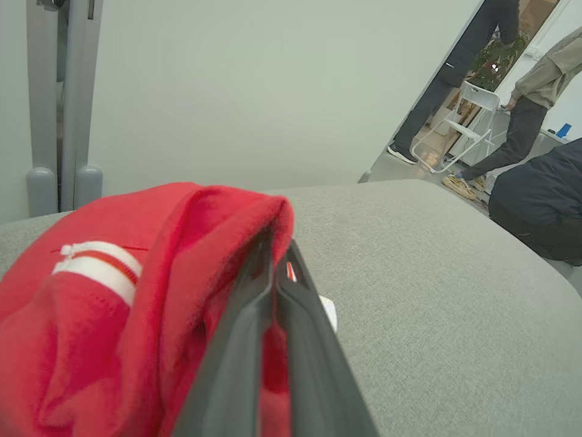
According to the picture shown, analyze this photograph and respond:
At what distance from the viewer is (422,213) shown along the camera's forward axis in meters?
0.606

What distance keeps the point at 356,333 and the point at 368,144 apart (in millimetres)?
842

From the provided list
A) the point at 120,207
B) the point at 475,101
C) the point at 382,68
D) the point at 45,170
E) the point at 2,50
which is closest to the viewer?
the point at 120,207

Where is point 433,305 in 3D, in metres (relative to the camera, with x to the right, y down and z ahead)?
(0.161, 0.099, 0.351)

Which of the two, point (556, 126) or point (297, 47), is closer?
point (297, 47)

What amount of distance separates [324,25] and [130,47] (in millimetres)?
378

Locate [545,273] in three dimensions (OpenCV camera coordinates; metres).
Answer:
(0.513, 0.111, 0.630)

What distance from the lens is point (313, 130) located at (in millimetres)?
787

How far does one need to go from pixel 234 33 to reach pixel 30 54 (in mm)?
297

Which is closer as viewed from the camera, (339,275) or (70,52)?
(339,275)

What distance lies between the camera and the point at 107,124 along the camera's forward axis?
17.64 inches

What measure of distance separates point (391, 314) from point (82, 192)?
515 millimetres

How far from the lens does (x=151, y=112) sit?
1.585ft

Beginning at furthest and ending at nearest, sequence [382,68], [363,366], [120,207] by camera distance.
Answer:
[382,68]
[363,366]
[120,207]

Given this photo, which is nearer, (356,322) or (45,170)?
(356,322)

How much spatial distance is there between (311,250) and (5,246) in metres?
0.275

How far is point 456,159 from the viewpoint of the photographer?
2701mm

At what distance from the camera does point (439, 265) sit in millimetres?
442

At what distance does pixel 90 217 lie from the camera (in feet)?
0.596

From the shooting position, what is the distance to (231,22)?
0.473 meters

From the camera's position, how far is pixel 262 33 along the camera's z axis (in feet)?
1.705

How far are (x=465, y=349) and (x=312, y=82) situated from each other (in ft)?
1.906

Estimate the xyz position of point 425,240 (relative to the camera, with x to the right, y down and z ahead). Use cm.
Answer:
(21.6, 3.6, 49.9)
